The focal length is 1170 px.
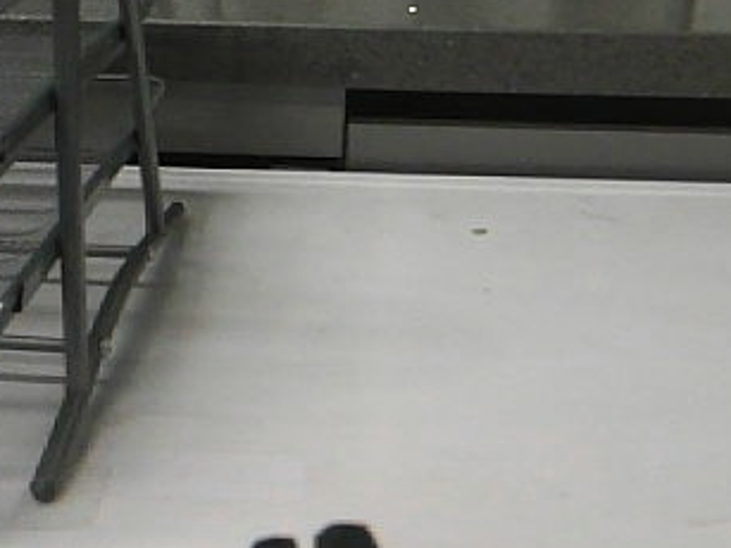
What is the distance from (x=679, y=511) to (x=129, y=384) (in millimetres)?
235

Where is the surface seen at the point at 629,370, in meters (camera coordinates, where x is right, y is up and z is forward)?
(0.120, -0.044, 0.541)

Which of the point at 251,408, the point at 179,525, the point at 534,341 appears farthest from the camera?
the point at 534,341

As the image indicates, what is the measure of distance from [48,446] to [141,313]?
13.3 centimetres

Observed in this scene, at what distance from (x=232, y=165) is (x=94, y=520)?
37.6 centimetres

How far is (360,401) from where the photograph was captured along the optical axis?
1.673ft

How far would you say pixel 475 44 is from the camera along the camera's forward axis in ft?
2.36

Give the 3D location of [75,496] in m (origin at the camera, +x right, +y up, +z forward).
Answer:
(-0.110, -0.085, 0.439)

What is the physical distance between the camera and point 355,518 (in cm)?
43.5

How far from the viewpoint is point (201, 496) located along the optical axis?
0.44 metres

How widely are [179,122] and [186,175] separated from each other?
0.04 meters

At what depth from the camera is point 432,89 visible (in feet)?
2.41

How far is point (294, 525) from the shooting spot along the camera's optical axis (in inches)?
16.90

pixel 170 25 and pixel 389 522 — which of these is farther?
pixel 170 25

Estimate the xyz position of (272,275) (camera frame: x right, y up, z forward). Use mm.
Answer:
(-49, -1, 617)

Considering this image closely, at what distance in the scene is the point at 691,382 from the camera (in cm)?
53.4

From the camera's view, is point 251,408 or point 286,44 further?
point 286,44

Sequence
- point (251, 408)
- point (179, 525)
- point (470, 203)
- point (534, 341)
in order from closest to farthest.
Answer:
point (179, 525) → point (251, 408) → point (534, 341) → point (470, 203)

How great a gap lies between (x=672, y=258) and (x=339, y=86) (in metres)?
0.23

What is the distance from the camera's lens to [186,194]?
2.331 ft

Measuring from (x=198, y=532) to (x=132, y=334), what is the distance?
0.15m

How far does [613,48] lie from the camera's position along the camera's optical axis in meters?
0.72

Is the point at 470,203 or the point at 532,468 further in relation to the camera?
the point at 470,203
